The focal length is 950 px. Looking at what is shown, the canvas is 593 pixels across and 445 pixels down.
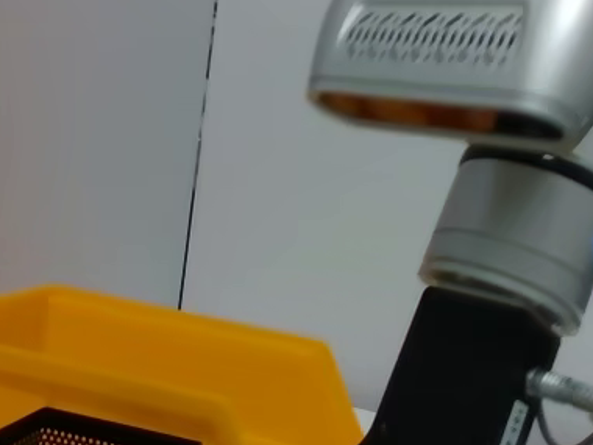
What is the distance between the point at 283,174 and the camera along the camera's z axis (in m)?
0.86

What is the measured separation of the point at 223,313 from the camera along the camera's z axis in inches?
34.62

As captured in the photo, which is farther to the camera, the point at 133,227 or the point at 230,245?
the point at 230,245

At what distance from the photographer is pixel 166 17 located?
0.78m

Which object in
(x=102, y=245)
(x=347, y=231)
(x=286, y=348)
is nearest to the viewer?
(x=286, y=348)

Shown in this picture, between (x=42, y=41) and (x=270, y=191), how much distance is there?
293mm

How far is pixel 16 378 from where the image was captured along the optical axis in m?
0.44

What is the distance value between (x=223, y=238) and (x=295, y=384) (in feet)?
1.19

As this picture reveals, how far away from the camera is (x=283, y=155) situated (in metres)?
0.86

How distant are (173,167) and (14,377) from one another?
41.3 cm

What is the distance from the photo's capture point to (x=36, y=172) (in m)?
0.64

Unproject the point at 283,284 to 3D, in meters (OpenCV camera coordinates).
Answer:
(-0.012, 0.057, 0.865)

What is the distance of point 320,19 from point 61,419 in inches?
21.06

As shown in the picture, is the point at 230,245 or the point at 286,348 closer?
the point at 286,348

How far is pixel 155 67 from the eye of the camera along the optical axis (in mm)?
773

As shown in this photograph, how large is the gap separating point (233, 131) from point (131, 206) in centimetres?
14.2

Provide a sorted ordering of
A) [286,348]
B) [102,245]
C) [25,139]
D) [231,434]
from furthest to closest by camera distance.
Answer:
[102,245] → [25,139] → [286,348] → [231,434]

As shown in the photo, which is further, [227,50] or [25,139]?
[227,50]

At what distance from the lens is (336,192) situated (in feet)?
2.78

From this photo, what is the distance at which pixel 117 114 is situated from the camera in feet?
2.38

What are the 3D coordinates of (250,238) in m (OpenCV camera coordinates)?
(-0.042, 0.014, 0.869)

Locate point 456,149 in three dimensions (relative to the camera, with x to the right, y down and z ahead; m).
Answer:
(0.138, -0.063, 0.821)

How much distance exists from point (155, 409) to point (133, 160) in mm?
380
